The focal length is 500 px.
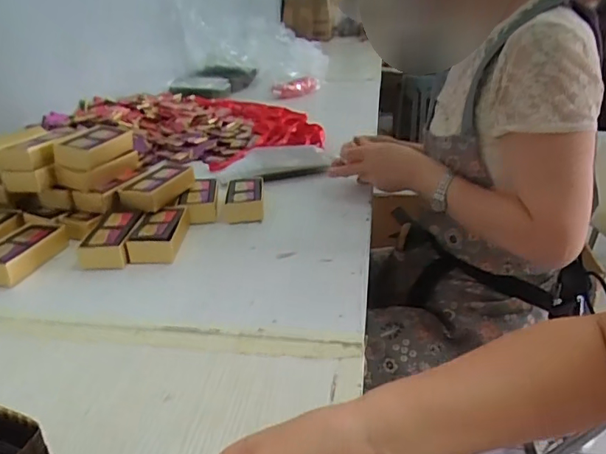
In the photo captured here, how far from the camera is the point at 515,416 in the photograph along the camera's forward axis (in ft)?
0.975

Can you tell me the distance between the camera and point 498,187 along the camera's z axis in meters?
0.683

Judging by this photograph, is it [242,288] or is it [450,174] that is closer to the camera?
[242,288]

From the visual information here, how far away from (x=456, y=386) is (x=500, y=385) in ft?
0.101

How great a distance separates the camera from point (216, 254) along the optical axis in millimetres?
653

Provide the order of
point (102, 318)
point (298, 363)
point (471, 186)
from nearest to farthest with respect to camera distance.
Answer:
point (298, 363) → point (102, 318) → point (471, 186)

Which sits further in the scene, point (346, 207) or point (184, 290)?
point (346, 207)

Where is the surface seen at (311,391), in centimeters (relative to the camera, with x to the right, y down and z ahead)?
(0.7, 13.8, 41.7)

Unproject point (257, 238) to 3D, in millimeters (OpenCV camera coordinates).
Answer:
(-62, 16, 686)

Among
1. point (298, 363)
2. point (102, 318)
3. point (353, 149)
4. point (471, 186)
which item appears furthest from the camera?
point (353, 149)

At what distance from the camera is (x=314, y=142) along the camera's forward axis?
43.71 inches

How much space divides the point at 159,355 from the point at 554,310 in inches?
24.30

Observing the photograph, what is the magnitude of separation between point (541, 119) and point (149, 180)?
0.544 metres

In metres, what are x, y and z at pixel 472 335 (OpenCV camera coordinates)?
(0.249, 0.160, 0.733)

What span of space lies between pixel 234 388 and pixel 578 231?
46.2 centimetres

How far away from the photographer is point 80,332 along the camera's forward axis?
51.0 cm

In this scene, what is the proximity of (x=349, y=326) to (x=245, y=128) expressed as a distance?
79.7cm

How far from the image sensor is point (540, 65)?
0.574m

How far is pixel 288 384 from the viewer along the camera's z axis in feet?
1.387

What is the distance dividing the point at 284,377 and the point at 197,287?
198 mm

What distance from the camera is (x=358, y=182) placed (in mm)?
825

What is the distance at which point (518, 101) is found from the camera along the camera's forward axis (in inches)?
22.99

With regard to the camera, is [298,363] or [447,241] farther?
[447,241]
